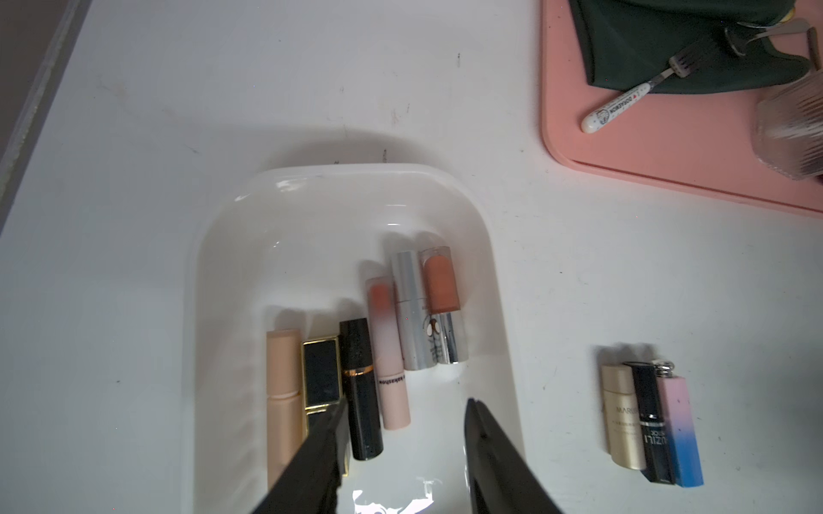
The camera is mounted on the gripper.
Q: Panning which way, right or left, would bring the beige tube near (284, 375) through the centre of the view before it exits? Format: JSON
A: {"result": "left"}
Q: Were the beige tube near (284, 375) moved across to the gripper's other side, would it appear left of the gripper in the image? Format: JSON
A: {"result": "no"}
